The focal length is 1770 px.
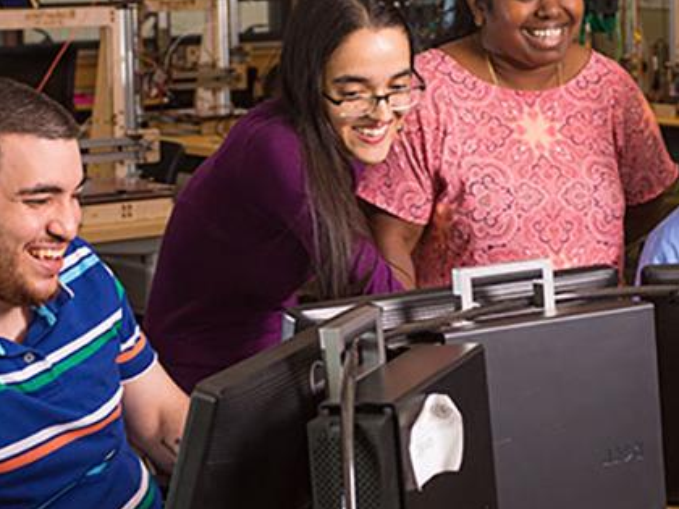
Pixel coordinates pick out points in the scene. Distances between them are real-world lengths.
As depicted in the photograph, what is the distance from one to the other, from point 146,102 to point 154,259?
5.22ft

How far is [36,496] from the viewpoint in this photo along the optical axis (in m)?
2.21

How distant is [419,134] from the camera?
2986mm

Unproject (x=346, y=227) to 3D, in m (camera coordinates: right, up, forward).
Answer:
(0.01, 0.04, 2.59)

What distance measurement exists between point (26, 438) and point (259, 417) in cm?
75

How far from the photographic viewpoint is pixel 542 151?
9.82 feet

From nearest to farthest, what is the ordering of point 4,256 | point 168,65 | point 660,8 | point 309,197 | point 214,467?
point 214,467
point 4,256
point 309,197
point 168,65
point 660,8

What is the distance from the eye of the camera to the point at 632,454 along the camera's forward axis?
6.09ft

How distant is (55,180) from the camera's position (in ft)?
7.22

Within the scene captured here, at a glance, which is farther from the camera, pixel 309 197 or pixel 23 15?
pixel 23 15

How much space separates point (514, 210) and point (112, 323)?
2.82ft

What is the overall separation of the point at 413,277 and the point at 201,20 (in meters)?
5.67

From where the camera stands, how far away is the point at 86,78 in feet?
25.4

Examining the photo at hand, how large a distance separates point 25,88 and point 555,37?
40.3 inches

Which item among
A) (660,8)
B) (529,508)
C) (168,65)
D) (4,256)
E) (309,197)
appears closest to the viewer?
(529,508)

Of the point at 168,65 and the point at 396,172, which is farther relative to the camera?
the point at 168,65

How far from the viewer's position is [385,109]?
8.59ft

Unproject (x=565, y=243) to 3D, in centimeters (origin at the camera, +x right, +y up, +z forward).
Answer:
(38, 2, 297)

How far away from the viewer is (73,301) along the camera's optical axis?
2.31 meters

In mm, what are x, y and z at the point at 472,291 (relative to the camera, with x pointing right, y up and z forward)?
(138, -39, 1831)

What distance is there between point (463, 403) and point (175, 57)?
498 centimetres

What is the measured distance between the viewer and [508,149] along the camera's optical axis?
117 inches

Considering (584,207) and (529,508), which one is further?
(584,207)
